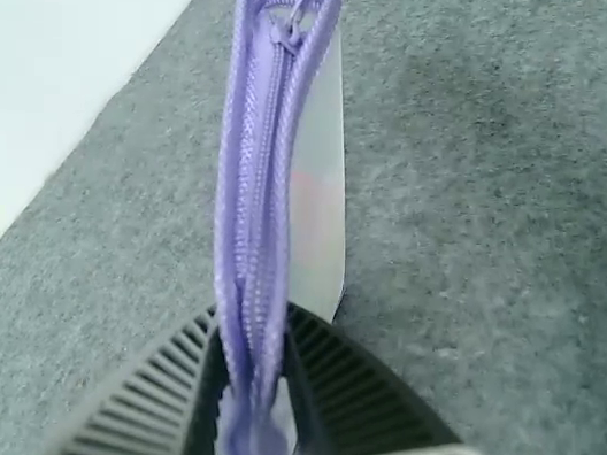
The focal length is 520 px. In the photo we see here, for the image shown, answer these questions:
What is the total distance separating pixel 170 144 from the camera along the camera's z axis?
462 millimetres

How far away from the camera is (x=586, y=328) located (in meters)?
0.265

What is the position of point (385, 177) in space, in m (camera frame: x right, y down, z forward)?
(0.057, -0.034, 0.360)

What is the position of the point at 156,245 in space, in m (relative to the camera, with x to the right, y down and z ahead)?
(-0.114, 0.014, 0.399)

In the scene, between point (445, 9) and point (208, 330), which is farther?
point (445, 9)

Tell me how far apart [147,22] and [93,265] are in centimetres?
29.6

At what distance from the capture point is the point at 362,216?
34.9 centimetres

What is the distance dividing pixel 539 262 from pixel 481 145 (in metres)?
0.093

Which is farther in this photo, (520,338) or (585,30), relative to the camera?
(585,30)

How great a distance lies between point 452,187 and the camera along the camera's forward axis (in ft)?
1.109

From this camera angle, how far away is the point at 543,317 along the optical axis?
275mm

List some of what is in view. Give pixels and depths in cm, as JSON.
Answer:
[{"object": "slider", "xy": [285, 25], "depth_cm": 12.2}]

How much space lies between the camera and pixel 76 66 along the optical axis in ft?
1.655

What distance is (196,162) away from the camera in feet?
1.433

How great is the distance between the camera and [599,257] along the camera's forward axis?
28.3 cm

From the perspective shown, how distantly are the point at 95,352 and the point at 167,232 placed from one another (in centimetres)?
10.1

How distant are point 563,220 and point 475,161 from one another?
0.220 feet

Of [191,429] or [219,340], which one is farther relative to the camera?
[219,340]
